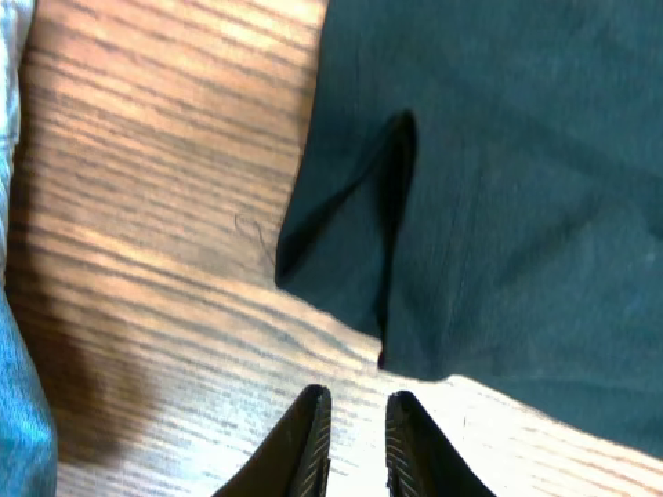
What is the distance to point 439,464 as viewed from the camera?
0.061 meters

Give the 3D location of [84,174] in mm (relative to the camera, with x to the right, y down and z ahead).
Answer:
(-82, -25, 155)

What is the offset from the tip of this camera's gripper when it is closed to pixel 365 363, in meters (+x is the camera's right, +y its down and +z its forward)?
(0.007, 0.007, 0.064)

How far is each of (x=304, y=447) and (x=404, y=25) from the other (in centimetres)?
13.2

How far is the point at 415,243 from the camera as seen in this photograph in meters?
0.151

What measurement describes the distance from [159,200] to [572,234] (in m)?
0.141

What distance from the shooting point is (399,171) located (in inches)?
5.89

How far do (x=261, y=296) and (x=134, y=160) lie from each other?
0.203ft

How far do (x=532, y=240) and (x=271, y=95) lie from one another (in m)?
0.101

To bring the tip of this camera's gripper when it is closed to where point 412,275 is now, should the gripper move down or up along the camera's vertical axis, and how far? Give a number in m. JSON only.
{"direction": "up", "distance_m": 0.025}

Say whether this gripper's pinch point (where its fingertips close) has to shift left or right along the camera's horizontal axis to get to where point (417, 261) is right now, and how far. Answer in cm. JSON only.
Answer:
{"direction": "right", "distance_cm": 2.4}

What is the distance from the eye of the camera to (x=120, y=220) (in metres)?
0.156

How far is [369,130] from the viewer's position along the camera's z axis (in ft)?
0.491

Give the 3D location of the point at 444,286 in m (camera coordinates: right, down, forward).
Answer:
(0.039, 0.013, 0.153)

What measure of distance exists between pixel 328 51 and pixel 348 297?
8.2 cm

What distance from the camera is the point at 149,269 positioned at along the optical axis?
0.518 ft

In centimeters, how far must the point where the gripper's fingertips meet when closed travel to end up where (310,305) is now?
6.5

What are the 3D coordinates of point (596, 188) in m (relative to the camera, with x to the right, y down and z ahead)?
(0.091, -0.021, 0.148)

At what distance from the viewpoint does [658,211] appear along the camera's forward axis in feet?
0.487

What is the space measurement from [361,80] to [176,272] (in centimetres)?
9.0

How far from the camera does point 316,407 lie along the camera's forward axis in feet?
0.265

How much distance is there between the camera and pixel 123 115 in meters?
0.152
